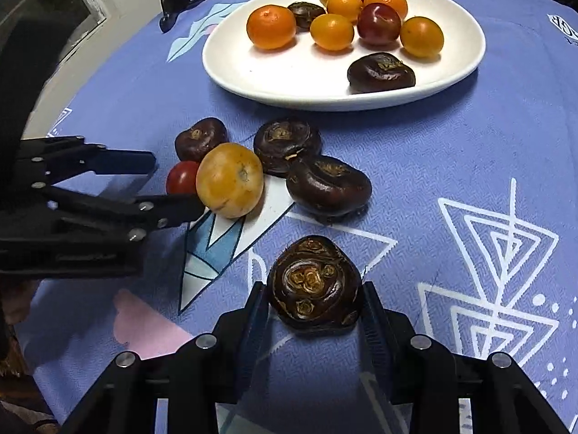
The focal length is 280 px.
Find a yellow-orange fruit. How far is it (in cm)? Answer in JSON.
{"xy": [230, 180], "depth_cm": 14.2}
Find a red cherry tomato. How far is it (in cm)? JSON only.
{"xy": [183, 177], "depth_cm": 16.0}
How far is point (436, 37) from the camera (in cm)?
17.0
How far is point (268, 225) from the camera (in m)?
0.162
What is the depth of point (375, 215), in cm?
15.3
